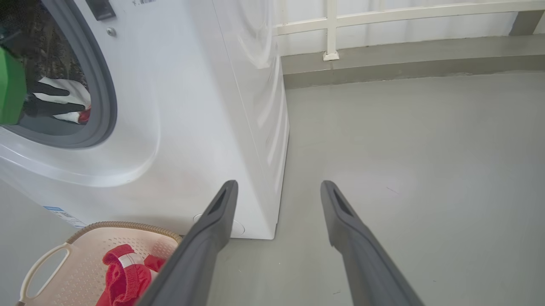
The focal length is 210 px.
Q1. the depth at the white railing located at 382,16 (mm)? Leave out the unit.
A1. 908

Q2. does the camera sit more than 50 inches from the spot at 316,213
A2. no

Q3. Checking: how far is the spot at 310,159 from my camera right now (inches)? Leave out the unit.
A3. 26.5

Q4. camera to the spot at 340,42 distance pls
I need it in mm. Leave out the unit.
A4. 1095

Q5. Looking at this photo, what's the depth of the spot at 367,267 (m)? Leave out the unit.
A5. 0.065

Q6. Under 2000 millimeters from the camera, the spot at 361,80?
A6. yes

